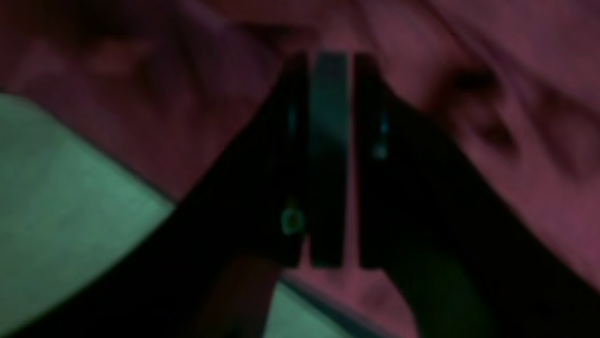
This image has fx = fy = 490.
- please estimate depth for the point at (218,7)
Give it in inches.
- 5 in
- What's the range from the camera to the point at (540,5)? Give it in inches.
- 5 in
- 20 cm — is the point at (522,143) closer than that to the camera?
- yes
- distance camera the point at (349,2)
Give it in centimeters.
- 14 cm
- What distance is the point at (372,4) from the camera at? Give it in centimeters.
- 14 cm
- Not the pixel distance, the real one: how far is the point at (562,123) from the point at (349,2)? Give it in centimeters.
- 8 cm
